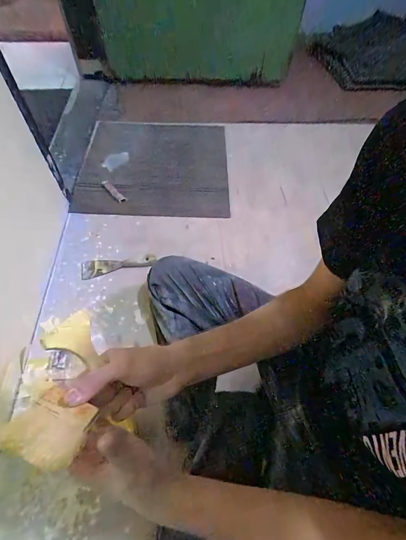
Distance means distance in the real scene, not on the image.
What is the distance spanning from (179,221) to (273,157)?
657 millimetres

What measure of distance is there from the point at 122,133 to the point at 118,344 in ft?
2.516

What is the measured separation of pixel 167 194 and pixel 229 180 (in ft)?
0.902

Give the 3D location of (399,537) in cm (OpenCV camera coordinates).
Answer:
(17.9, 24.5, 26.6)

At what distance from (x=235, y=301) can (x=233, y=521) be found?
346mm

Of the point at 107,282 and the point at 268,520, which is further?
the point at 107,282

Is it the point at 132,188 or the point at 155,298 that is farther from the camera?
the point at 132,188

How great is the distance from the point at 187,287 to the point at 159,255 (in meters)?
0.228

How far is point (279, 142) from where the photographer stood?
1.237 meters

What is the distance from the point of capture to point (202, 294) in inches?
23.48

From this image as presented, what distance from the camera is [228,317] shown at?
1.933 feet

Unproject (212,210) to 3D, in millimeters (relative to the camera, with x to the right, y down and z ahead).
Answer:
(40, -240, 1177)

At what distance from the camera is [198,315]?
58.8 cm

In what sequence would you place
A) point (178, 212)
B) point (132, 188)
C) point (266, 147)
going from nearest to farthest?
point (132, 188)
point (178, 212)
point (266, 147)

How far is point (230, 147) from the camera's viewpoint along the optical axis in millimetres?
1125

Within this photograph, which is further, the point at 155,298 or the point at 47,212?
the point at 47,212

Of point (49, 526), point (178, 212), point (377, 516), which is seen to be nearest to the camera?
point (377, 516)

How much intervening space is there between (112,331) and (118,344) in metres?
0.036

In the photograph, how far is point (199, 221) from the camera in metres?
0.873

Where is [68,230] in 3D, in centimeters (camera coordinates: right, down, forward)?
(-38.6, -11.5, 83.6)

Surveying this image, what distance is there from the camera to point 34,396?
0.610 m

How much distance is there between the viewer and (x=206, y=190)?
3.686ft

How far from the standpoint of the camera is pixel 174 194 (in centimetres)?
107.1
